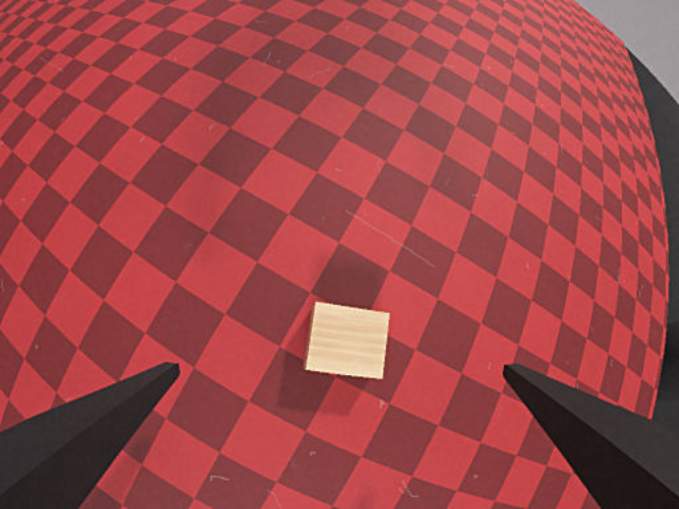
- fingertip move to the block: 2 mm to the right / 0 mm up / 32 mm forward
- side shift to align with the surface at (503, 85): 134 mm to the right
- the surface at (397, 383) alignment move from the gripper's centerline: 26 mm to the right / 27 mm down
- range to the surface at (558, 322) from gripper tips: 152 mm
